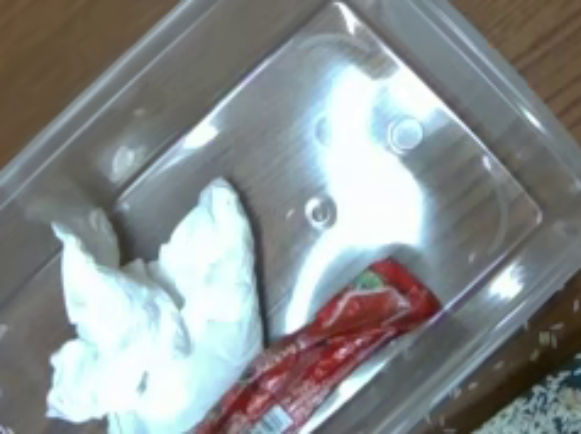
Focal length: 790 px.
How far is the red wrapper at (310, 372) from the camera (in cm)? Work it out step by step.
True size ≈ 3.4 cm
Endpoints: (283, 340), (328, 394)
Apparent size = √((328 − 283)² + (394 − 340)²) = 70 px
Depth = focal length × true size ÷ apparent size = 790 × 3.4 ÷ 70 = 38.4 cm
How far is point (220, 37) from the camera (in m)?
0.362
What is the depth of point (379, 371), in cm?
39.5
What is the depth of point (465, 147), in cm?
40.4
